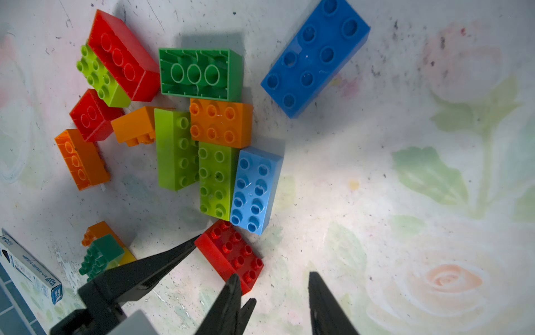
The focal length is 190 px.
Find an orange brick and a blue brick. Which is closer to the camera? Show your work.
Orange brick: pixel (221, 121), depth ≈ 14.8 cm
Blue brick: pixel (331, 36), depth ≈ 11.3 cm
Depths: 11.3 < 14.8
Answer: blue brick
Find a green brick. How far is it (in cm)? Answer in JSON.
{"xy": [197, 73], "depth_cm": 14.7}
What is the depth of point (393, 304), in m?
0.159
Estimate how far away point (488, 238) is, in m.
0.125
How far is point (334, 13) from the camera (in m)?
0.108
